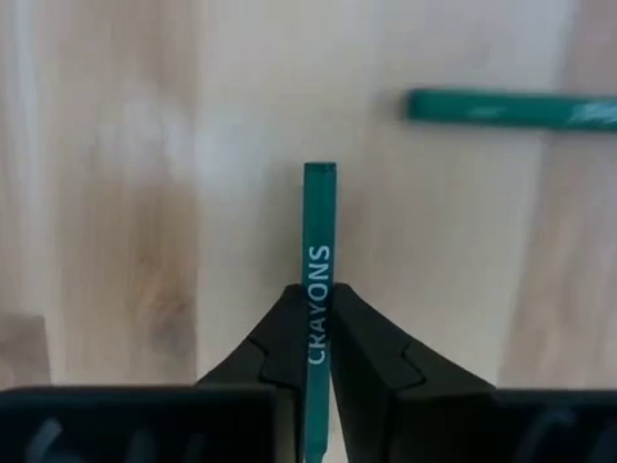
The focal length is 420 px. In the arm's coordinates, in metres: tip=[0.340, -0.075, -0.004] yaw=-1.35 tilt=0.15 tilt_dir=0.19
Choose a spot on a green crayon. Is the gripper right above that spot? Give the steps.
Green crayon: at (319, 257)
Where the gripper would land: (320, 301)
Offset right in the image ≈ -0.002 m
Offset up in the image ≈ 0.016 m
Image right, in the arm's axes = (cos(yaw), sin(yaw)) = (cos(-1.35), sin(-1.35)) = (0.219, -0.976)
Image up, in the arm's axes = (-sin(yaw), cos(yaw)) = (0.976, 0.219)
Move = offset right × image right + offset up × image up = -0.002 × (0.219, -0.976) + 0.016 × (0.976, 0.219) = (0.015, 0.005) m
New position = tip + move = (0.340, -0.075) + (0.015, 0.005) = (0.355, -0.070) m
Length of the move = √(0.015² + 0.005²) = 0.016 m
Lined up (within 0.02 m)? 0.016 < 0.02, so yes
